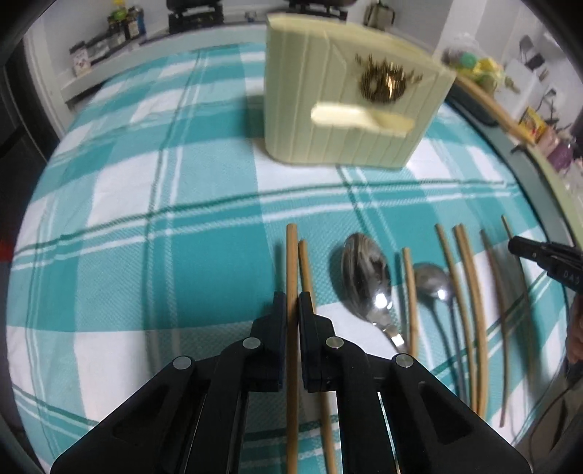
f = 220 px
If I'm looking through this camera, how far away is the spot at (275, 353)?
About 7.4 cm from the camera.
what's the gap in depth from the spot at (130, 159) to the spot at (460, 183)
Around 3.5 cm deeper.
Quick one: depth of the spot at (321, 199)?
Maybe 18.3 cm.
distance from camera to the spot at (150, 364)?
Around 11.1 cm.
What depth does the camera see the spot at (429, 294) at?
I'd estimate 13.9 cm.
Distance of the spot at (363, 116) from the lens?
Estimated at 15.3 cm.
